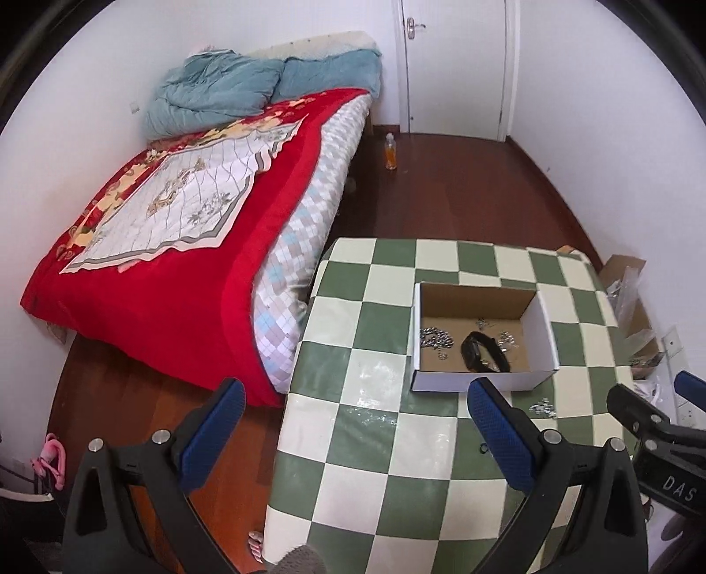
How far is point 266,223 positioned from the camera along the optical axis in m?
0.488

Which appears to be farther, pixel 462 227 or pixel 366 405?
pixel 462 227

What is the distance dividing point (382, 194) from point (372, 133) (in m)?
0.989

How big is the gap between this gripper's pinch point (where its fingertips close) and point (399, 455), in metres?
0.218

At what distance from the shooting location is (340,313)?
408 millimetres

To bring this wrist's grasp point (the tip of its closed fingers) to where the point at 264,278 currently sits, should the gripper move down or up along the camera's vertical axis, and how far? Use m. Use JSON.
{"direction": "up", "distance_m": 0.069}

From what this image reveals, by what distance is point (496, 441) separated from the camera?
0.079 meters

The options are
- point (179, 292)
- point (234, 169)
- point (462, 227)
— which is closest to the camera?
point (179, 292)

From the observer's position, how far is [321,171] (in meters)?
0.675

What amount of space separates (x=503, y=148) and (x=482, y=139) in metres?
0.210

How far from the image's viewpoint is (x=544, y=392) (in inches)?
11.59

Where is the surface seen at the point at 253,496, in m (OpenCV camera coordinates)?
(-0.299, 0.577, 0.601)

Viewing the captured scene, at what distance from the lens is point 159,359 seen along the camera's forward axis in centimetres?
55.2

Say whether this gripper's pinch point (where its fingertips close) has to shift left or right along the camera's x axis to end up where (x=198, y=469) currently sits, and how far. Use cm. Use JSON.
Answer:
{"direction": "left", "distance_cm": 4.9}

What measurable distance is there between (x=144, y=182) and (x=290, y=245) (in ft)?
3.608

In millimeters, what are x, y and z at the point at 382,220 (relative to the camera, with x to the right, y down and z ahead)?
(128, -368, 1229)

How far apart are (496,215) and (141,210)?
1578mm

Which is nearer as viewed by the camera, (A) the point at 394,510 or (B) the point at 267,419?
(A) the point at 394,510

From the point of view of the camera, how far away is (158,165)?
1.035 m

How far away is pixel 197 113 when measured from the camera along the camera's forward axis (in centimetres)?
119.4

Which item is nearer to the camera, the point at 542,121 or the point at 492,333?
the point at 492,333

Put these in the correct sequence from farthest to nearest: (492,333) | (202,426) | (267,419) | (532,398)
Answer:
(267,419) > (492,333) > (532,398) > (202,426)

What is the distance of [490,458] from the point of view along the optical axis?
10.21 inches

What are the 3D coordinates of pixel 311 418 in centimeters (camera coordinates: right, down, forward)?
(-5.5, 15.1, 31.7)

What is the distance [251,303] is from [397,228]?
0.922m

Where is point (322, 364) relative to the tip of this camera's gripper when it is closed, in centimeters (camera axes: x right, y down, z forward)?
(-4.4, 5.4, 23.1)

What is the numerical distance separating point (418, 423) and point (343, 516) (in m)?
0.148
